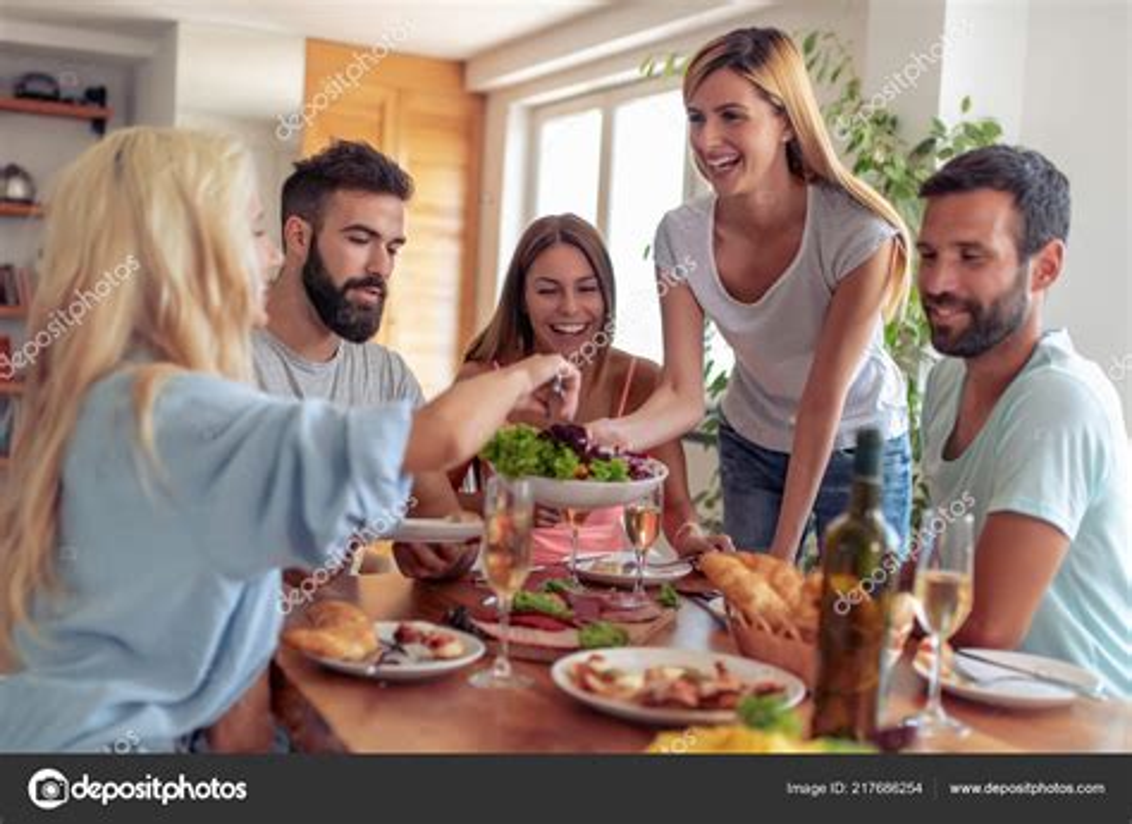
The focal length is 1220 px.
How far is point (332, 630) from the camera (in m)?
1.260
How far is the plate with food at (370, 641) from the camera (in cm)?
126.9
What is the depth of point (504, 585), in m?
1.260
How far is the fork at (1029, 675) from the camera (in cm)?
131.7
